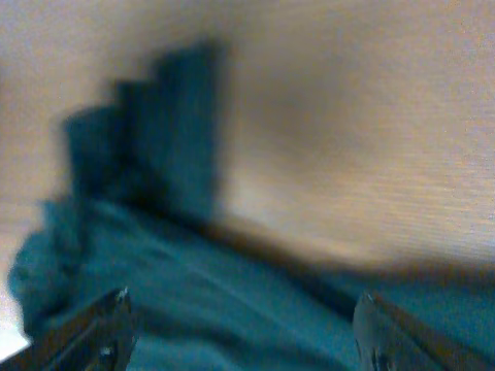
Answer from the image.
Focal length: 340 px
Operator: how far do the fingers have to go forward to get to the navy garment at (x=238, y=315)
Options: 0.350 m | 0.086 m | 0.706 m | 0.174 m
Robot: 0.086 m
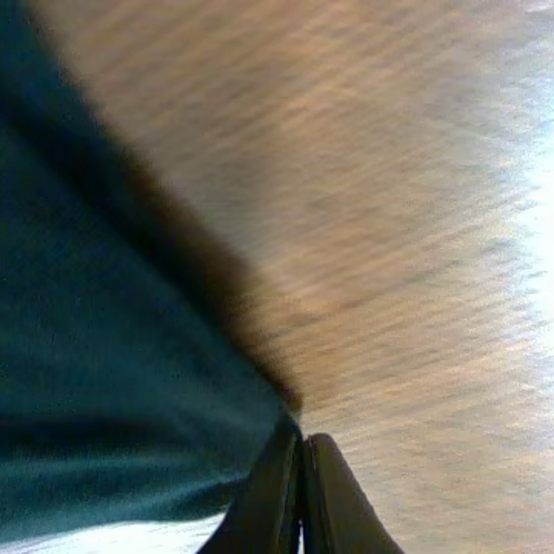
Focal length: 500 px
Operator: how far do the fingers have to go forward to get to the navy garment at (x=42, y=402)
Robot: 0.011 m
